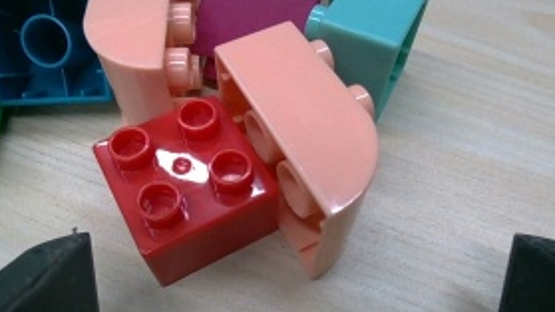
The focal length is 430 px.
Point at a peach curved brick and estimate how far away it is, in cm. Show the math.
Pixel: (140, 14)
Opposite edges: (96, 53), (188, 51)
Size in pixels = sqrt((188 - 96)^2 + (53 - 51)^2) = 92 px
Real size: about 2.0 cm
Depth = focal length * real size / size in pixels = 430 * 2.0 / 92 = 9.3 cm
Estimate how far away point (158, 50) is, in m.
0.09
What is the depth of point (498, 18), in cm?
14.5
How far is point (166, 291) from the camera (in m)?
0.10
